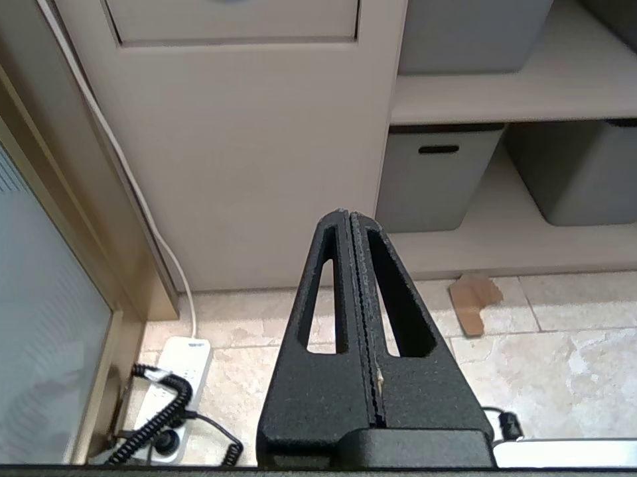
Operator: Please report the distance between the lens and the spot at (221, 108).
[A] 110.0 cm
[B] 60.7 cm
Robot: B
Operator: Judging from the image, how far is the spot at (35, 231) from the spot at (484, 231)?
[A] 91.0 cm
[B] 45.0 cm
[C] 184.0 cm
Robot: A
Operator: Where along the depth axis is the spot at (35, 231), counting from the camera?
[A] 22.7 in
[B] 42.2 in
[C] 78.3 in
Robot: A
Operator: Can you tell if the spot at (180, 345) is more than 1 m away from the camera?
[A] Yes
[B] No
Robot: B
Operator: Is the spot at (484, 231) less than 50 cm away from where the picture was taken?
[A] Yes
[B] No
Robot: B
